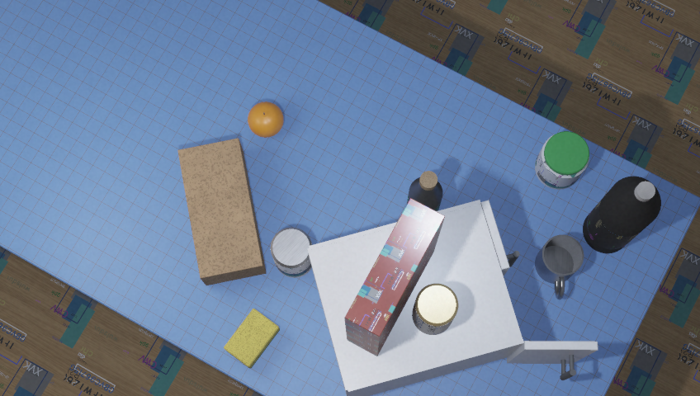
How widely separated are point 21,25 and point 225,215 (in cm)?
58.7

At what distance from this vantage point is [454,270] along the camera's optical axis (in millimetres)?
1897

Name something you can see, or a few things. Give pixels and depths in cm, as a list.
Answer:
- box (221, 212): 208.6 cm

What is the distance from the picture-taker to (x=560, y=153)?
2.077 meters

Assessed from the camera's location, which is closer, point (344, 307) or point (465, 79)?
point (344, 307)

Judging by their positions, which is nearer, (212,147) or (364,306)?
(364,306)

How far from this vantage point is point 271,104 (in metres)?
2.166

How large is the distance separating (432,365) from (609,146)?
120.0 centimetres

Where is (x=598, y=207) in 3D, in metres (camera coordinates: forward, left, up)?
(2.012, -0.433, -0.017)

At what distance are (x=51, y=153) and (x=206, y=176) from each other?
328mm

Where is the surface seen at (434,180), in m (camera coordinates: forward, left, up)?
(1.943, -0.142, 0.030)

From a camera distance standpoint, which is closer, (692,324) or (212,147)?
(212,147)

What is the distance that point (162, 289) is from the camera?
213.8 centimetres

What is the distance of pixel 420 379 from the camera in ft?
6.718

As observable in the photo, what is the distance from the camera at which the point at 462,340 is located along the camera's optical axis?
1.870m

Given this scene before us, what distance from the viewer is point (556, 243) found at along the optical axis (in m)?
2.128

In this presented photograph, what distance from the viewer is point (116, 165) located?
2.195 metres

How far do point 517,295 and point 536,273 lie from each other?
5.5 centimetres
